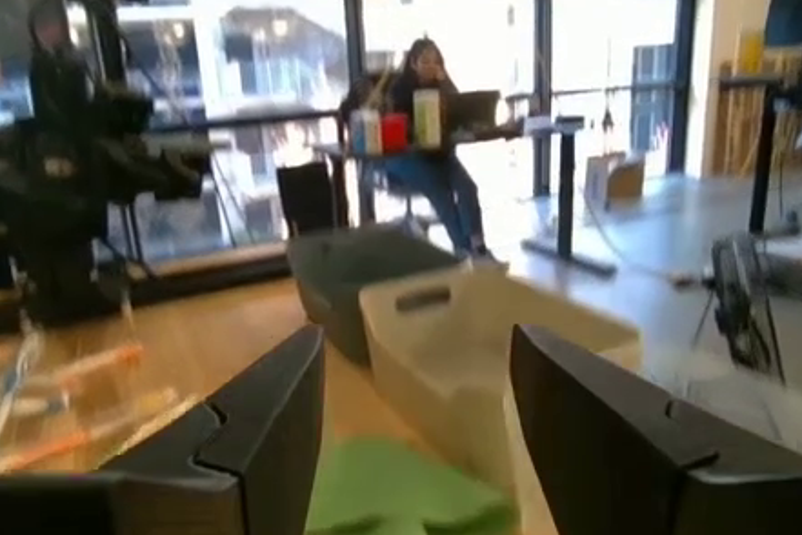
For pointing at the green cloth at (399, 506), the required shift in the wrist image is down.
